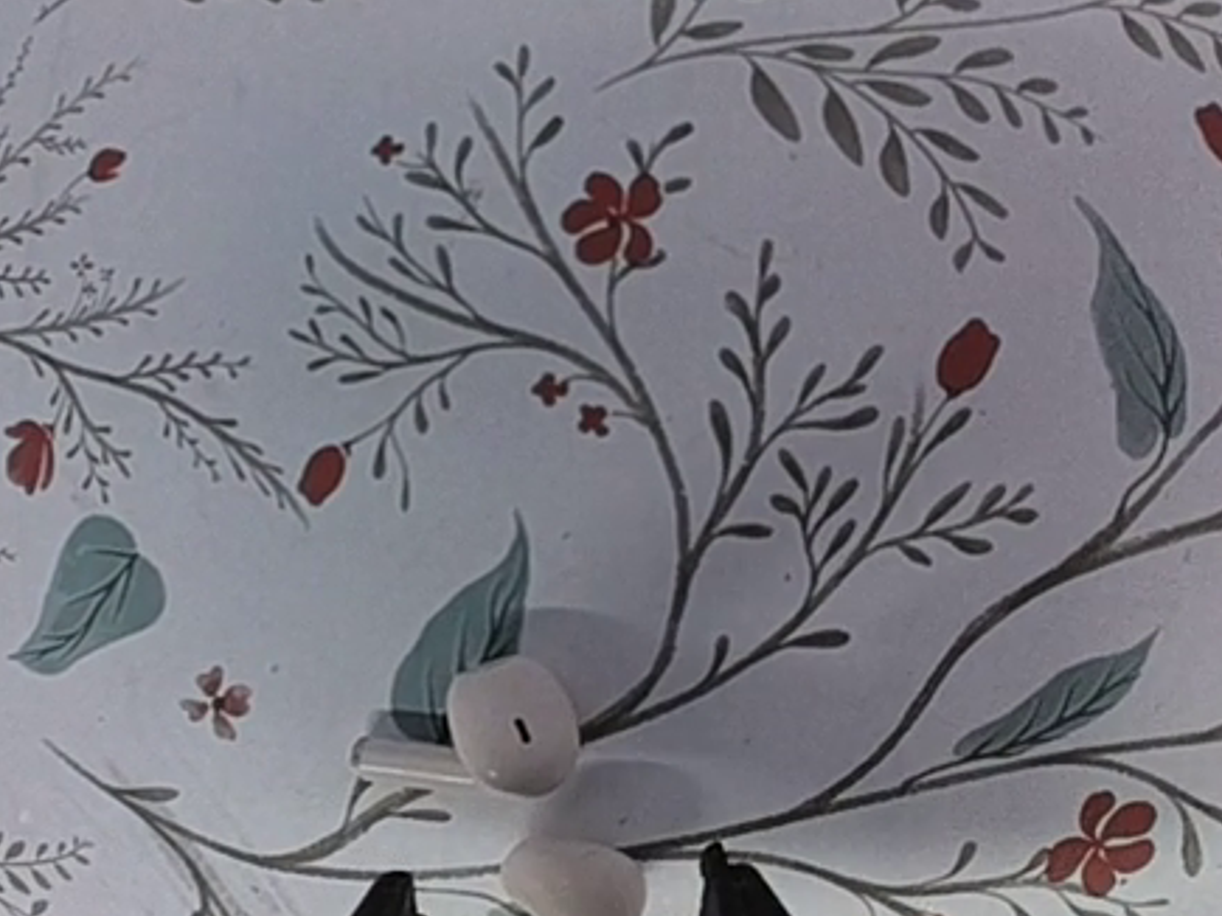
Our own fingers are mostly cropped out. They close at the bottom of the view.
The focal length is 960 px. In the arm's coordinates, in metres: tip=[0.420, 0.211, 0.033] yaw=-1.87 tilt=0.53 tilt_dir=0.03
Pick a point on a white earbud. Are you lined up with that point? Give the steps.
White earbud: at (582, 889)
Where the gripper would land: (595, 832)
Offset right in the image ≈ -0.001 m
Offset up in the image ≈ -0.007 m
Image right, in the arm's axes = (cos(yaw), sin(yaw)) = (cos(-1.87), sin(-1.87)) = (-0.295, -0.956)
Image up, in the arm's axes = (-sin(yaw), cos(yaw)) = (0.956, -0.295)
Move = offset right × image right + offset up × image up = -0.001 × (-0.295, -0.956) + (-0.007) × (0.956, -0.295) = (-0.006, 0.003) m
Target = tip + move = (0.420, 0.211) + (-0.006, 0.003) = (0.414, 0.214) m
Length of the move = √((-0.006)² + 0.003²) = 0.007 m
Lined up (within 0.02 m)? 0.007 < 0.02, so yes
